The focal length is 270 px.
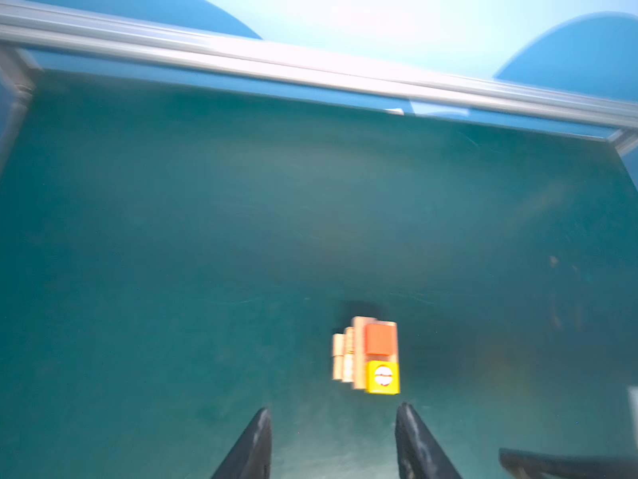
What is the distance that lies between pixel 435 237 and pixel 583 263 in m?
0.289

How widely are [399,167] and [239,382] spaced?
15.73 inches

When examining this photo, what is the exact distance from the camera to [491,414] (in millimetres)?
322

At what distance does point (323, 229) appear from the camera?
0.402 m

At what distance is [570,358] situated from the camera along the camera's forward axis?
37.1cm

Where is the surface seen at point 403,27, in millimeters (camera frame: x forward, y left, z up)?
(426, -130, 298)

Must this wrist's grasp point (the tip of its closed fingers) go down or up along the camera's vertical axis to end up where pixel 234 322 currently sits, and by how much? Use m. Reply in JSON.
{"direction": "down", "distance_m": 0.038}

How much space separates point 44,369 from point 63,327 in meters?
0.040

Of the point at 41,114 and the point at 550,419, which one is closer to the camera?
the point at 550,419

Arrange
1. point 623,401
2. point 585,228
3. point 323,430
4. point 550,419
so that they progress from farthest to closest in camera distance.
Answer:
point 585,228, point 623,401, point 550,419, point 323,430

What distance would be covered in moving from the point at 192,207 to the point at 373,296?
0.909ft

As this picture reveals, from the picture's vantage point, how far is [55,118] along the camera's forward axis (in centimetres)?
41.7

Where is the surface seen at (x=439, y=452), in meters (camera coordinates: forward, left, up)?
(0.065, -0.032, -0.052)

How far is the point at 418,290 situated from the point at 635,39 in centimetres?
55.0

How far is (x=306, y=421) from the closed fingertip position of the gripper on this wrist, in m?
0.245

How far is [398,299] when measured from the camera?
372mm

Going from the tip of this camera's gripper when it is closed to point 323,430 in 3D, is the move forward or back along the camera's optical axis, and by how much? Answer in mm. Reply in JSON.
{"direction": "forward", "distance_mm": 201}

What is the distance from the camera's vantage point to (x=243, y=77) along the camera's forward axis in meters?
0.476

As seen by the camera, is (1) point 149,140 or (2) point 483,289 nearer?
(2) point 483,289

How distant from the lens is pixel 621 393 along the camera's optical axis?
0.359 metres

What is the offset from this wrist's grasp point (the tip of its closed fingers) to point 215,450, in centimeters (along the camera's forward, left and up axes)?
(18.2, 11.2, -14.8)

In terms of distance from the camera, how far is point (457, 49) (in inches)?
17.93

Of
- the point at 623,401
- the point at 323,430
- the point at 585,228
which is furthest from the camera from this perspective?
the point at 585,228

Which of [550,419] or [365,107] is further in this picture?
[365,107]

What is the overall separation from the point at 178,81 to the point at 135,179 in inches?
7.38

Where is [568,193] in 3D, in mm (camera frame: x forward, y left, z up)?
(521, -503, 86)

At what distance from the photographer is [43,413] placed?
0.267 m
